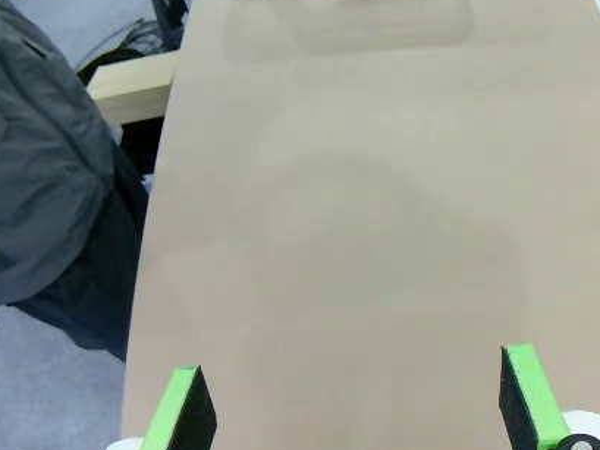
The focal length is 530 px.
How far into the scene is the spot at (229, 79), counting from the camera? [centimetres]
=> 66.3 cm
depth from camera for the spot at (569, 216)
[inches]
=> 19.5 in
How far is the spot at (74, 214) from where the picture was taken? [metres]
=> 0.651 m
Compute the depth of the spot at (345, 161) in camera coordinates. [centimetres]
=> 57.2 cm
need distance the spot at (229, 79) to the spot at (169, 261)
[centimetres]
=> 25.4 cm
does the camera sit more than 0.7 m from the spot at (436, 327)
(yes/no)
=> no
